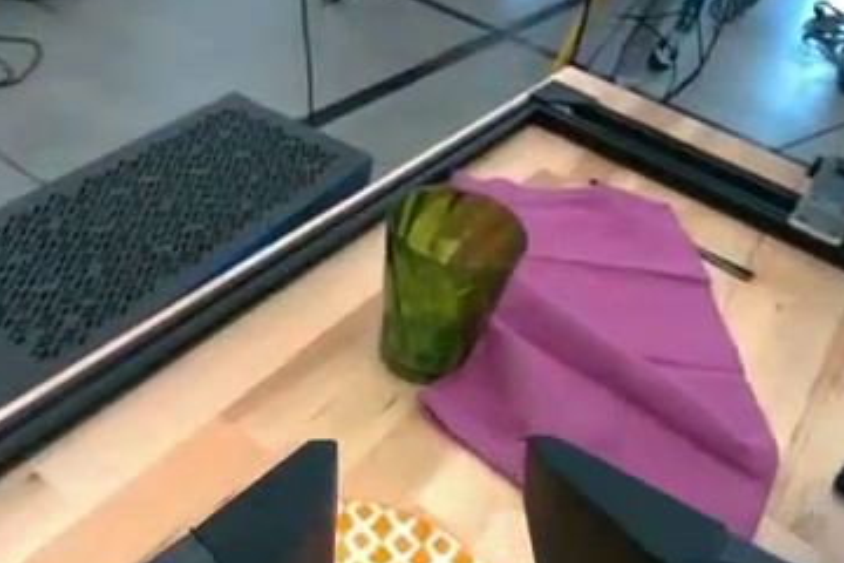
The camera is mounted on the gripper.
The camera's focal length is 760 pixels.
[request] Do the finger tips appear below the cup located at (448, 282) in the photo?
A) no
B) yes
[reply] B)
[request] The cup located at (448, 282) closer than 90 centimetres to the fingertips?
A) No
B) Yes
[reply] B)
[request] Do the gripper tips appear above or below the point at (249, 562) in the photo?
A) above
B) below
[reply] A)
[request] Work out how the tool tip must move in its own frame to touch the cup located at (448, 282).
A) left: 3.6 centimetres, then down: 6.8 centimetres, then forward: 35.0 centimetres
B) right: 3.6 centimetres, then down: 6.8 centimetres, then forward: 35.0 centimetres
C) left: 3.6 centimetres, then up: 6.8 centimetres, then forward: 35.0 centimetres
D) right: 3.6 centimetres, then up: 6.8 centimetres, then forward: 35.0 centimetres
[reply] B)
